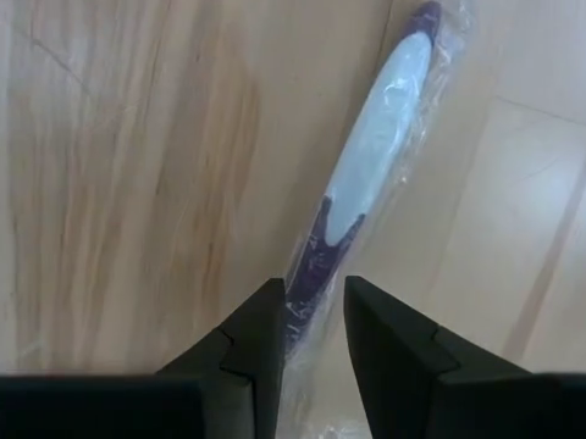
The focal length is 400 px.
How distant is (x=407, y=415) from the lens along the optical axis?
0.222 ft

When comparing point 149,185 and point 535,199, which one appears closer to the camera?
point 149,185

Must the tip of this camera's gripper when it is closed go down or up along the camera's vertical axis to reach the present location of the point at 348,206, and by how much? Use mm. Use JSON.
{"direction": "up", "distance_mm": 24}

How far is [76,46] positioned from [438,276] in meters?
0.12

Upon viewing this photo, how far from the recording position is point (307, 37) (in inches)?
4.18

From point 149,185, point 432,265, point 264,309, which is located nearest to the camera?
point 264,309

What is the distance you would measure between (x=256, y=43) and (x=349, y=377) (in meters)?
0.11

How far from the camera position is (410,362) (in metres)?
0.07

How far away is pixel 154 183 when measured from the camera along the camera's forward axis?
0.346 ft

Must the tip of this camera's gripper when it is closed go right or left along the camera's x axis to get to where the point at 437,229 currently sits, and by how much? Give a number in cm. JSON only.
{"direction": "right", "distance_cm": 3.9}

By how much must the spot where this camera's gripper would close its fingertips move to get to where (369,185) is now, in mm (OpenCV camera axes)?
(15, -30, 6)

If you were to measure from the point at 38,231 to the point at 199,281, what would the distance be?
44mm

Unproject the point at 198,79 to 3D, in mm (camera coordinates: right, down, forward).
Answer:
(-25, -36, 103)

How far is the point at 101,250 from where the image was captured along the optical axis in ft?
0.35

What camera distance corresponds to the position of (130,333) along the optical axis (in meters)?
0.11

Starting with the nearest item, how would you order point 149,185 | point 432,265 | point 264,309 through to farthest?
1. point 264,309
2. point 149,185
3. point 432,265

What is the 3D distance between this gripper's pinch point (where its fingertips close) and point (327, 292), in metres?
0.01

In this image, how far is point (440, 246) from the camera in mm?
128

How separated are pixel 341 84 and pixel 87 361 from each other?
0.11 m

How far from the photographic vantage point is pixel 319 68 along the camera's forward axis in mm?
109

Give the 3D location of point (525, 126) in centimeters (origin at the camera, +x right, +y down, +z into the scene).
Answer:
(7.3, -2.9, 12.6)

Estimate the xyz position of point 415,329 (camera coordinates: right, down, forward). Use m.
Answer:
(0.023, 0.021, 0.074)

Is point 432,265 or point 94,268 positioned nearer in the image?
point 94,268

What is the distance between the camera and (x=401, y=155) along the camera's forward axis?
11.9cm

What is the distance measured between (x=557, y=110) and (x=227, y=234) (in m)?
0.11

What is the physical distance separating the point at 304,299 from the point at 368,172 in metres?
0.04

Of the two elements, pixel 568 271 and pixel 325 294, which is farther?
pixel 568 271
